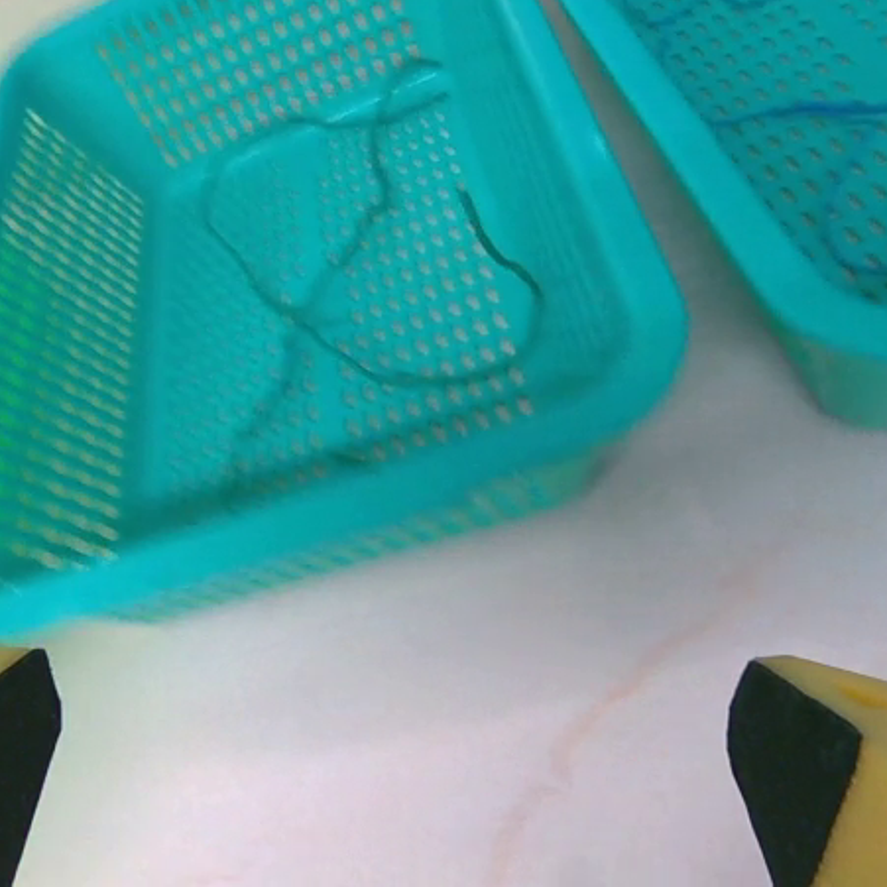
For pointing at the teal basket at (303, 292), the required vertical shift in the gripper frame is down.
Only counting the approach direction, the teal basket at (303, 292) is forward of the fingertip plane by 30.0 cm.
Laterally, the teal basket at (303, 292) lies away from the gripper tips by 4.3 cm to the left.
